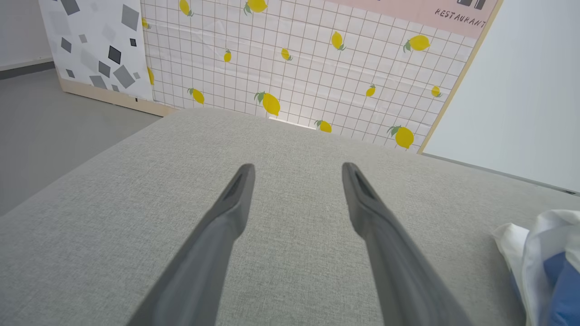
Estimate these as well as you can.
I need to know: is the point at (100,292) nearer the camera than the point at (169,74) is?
Yes.
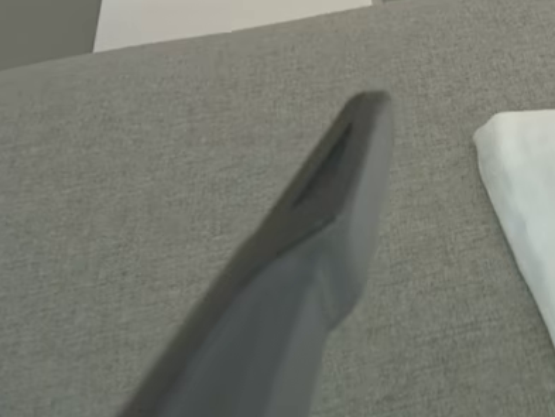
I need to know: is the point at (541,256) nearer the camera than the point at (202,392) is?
No.
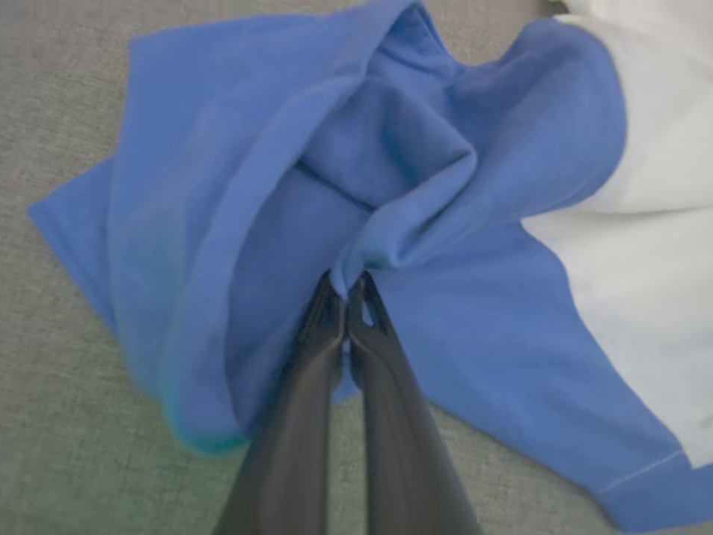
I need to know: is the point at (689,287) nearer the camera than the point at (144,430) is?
No.
